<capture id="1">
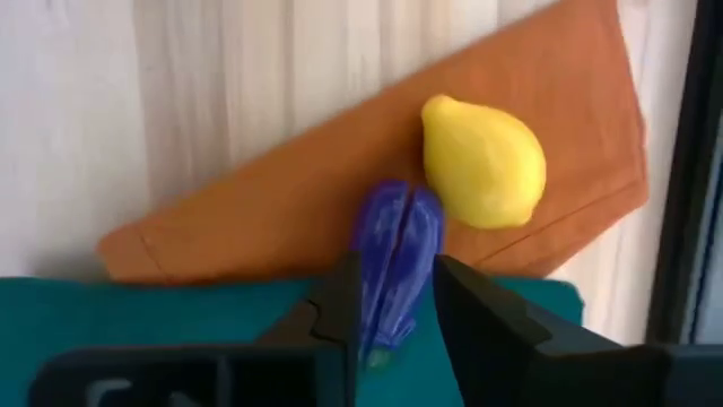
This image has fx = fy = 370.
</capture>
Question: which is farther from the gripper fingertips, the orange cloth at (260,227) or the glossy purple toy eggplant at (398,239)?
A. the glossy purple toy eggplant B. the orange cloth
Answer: B

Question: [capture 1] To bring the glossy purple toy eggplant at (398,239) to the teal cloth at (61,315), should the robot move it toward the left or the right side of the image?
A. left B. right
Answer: A

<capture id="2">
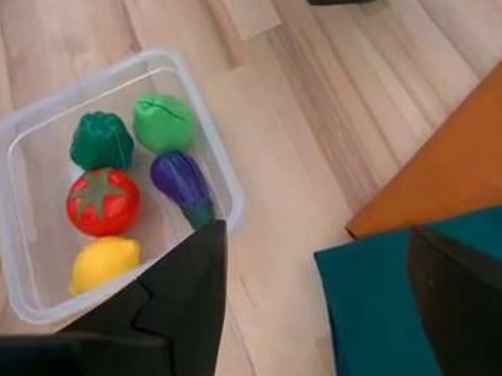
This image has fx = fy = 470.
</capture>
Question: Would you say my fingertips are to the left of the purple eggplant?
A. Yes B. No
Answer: B

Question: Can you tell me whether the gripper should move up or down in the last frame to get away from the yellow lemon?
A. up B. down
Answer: A

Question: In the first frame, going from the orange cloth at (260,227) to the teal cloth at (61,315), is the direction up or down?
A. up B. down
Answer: B

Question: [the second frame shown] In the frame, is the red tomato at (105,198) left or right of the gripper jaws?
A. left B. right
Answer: A

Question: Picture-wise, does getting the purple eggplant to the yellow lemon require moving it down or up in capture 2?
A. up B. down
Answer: B

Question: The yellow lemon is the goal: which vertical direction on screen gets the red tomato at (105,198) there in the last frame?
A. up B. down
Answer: B

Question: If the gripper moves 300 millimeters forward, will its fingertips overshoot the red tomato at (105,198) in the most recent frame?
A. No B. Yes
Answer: B

